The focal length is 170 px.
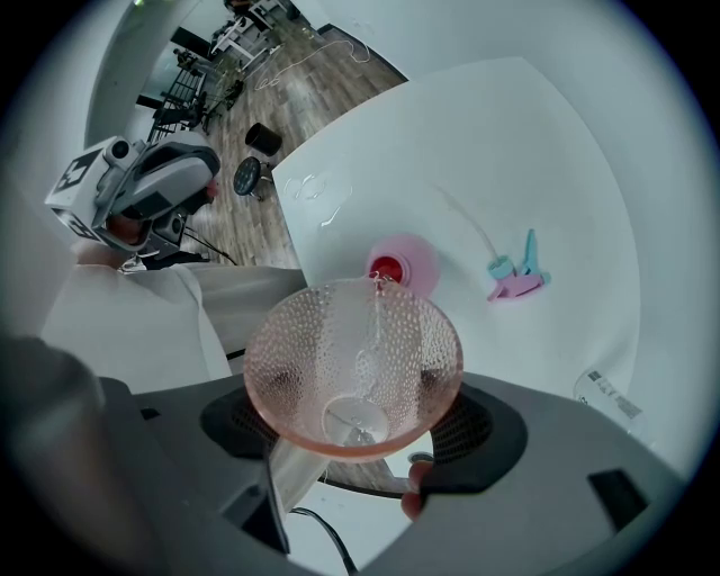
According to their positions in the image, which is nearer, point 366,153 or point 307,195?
point 366,153

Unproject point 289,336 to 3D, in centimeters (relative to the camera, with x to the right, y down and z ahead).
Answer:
(-3.3, 2.5, 8.0)

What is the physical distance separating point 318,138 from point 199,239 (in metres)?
2.934

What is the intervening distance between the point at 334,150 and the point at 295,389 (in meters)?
0.352

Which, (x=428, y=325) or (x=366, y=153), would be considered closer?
(x=428, y=325)

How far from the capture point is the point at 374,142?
0.766 feet

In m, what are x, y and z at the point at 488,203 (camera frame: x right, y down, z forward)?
(0.183, -0.115, 0.186)

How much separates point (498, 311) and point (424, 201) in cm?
18.9

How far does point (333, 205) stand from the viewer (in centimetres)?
27.5

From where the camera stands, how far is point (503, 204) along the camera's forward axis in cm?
17.8

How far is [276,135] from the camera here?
116.4 cm

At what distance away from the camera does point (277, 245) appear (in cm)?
136.4

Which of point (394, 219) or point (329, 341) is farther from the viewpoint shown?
point (394, 219)

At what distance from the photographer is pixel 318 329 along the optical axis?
8.8cm

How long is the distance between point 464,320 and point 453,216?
14.8 centimetres

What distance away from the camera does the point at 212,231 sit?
1.828 m

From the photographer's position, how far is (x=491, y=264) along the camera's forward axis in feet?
0.646

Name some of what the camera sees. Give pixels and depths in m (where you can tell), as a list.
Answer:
- white table (495, 159): 0.169 m
- pink dimpled glass cup (351, 366)
- small pink container (393, 267)
